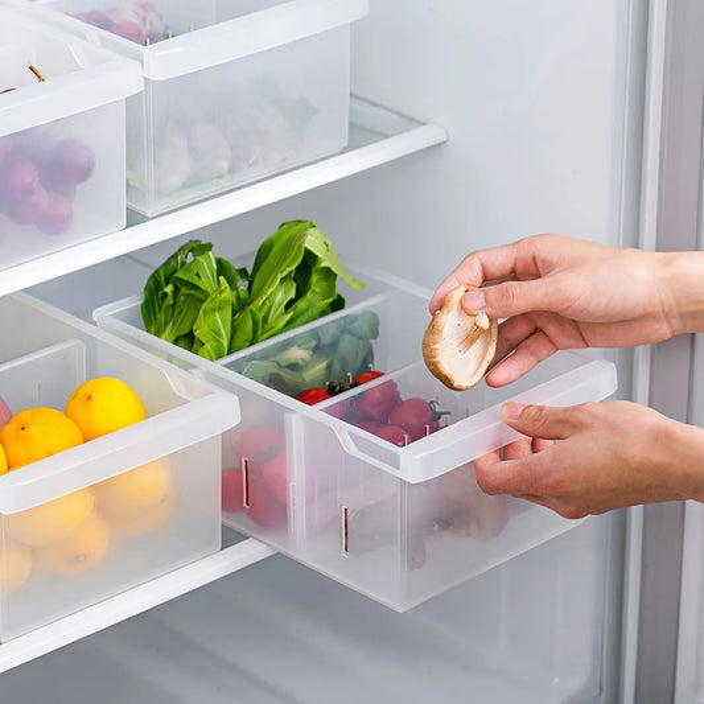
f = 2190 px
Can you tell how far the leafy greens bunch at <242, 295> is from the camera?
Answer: Approximately 176 cm.
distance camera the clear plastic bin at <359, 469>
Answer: About 159 cm from the camera.
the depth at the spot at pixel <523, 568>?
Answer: About 188 cm.
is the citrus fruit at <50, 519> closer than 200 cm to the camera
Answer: yes
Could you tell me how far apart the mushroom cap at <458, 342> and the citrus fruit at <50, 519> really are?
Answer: Around 33 cm, point to point.
